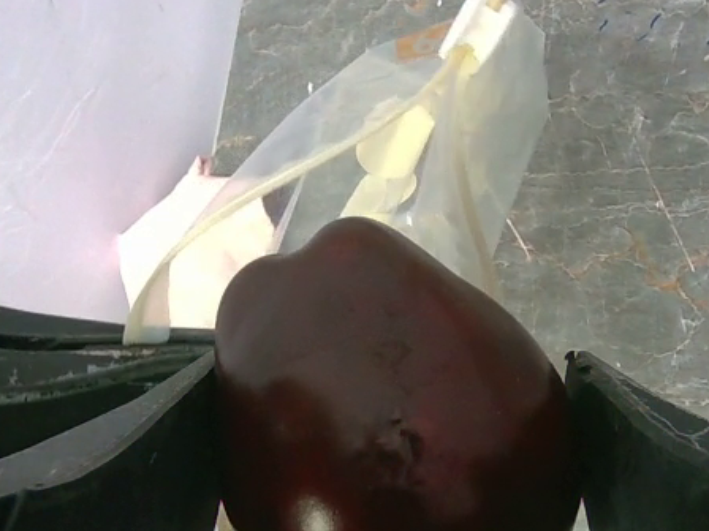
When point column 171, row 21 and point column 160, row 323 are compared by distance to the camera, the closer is point column 160, row 323.
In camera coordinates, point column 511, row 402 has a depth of 11 cm.
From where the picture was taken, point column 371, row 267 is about 12 cm away.
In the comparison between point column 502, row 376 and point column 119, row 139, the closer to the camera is point column 502, row 376.
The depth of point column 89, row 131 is 64 cm.
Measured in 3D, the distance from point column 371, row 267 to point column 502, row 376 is 3 cm.
